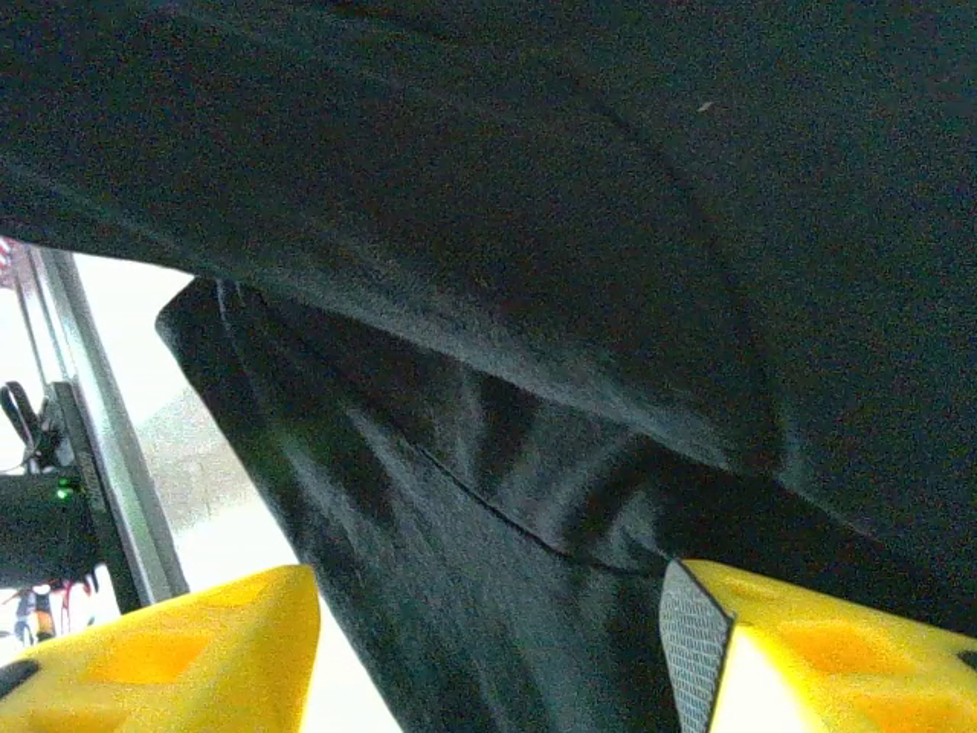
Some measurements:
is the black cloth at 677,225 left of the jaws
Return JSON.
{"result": false}
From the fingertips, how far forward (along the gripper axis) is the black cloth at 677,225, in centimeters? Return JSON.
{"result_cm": 5.2}
